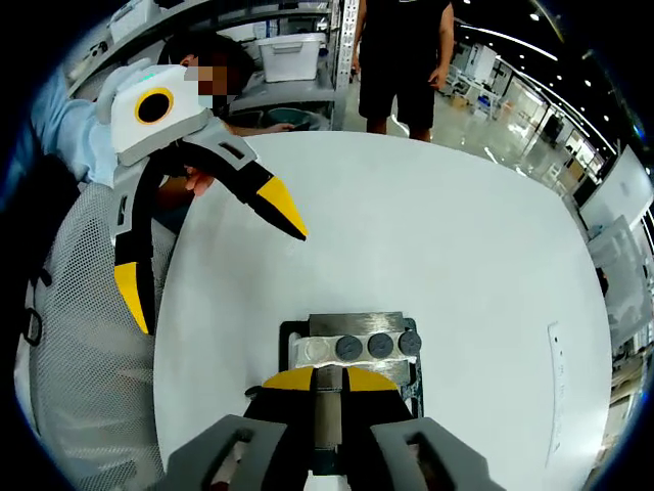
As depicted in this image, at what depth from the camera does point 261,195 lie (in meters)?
0.14

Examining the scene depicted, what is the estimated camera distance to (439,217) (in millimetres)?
290

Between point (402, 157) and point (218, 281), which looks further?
point (402, 157)

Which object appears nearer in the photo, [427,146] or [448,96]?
[427,146]

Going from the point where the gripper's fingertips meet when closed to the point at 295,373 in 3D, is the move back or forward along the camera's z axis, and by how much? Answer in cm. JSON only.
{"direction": "back", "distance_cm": 3.0}

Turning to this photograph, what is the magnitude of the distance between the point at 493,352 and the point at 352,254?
0.22 meters

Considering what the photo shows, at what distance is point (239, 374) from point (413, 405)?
169 mm

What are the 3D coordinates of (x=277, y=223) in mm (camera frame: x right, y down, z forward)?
(-38, -27, 152)

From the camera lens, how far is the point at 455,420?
0.15m

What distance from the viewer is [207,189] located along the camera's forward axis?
293mm

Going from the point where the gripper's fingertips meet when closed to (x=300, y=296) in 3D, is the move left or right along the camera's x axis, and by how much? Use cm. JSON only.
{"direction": "left", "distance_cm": 3.4}

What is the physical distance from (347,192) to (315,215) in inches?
2.54

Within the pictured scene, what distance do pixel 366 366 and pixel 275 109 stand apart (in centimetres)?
147.5

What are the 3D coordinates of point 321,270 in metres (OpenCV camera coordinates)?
(-0.009, 0.010, 0.235)

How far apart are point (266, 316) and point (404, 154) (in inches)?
14.62

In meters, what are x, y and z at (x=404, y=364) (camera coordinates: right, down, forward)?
(0.059, 0.082, 0.149)

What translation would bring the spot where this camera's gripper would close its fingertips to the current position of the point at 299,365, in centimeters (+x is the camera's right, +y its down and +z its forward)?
(-2.6, 1.5, 2.0)

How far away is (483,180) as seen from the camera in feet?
1.19

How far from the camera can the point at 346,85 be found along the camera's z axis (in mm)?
621

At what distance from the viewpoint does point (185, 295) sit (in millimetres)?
207

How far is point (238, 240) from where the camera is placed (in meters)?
0.25

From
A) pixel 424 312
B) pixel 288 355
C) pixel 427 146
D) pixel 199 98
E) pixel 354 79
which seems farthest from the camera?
pixel 354 79

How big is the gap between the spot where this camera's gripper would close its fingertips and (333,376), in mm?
29

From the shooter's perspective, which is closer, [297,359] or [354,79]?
[297,359]

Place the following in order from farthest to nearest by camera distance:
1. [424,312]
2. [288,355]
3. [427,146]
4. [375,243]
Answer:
[427,146] > [375,243] > [424,312] > [288,355]

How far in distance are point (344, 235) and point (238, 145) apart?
0.529ft

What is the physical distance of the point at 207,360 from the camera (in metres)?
0.18
